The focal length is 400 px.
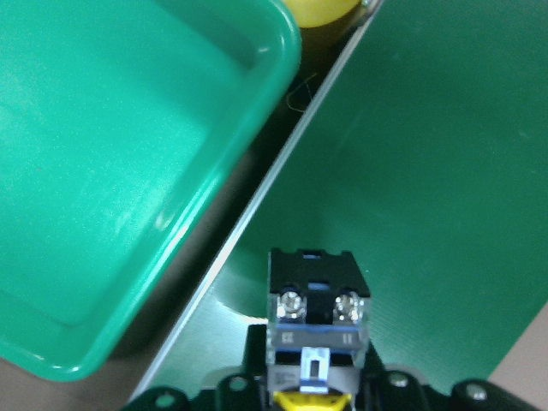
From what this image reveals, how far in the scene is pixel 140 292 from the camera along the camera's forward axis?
0.227 meters

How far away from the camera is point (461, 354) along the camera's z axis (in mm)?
201

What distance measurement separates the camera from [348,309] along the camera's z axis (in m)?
0.122

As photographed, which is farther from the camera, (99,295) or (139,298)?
(99,295)

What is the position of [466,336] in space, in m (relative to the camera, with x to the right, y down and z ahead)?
(0.095, 0.065, 0.199)

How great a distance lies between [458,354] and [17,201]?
0.258 m

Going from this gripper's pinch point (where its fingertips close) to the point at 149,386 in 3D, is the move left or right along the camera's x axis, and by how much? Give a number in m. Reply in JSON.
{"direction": "left", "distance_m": 0.074}

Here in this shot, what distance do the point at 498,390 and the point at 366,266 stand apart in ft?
0.286

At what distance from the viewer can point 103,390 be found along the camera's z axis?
0.888ft

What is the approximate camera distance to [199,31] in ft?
0.707

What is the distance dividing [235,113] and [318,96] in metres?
0.056

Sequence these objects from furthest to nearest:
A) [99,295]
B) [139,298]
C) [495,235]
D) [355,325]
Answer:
1. [99,295]
2. [139,298]
3. [495,235]
4. [355,325]

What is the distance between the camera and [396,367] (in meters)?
0.119

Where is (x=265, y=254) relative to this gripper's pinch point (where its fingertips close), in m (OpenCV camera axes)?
(-0.017, -0.035, 0.024)

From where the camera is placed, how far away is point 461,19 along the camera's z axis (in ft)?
0.546

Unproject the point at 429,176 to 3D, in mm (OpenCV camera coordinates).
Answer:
(70, -13, 181)

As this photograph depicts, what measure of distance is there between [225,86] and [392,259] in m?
0.130

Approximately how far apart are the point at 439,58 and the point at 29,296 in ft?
0.870

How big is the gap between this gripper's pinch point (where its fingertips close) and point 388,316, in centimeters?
5.6

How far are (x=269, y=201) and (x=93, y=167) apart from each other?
0.117m

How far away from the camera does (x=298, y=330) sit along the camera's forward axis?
12.1cm

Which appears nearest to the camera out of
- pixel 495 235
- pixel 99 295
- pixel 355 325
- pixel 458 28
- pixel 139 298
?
pixel 355 325

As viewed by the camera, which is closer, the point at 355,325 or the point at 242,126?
the point at 355,325

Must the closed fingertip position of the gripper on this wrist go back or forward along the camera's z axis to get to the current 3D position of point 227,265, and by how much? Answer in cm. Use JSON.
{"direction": "forward", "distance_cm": 2.4}

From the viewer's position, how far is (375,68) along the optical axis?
16.9 cm

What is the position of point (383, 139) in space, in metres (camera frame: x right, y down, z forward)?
(0.047, -0.029, 0.176)

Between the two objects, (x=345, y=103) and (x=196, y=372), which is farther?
(x=196, y=372)
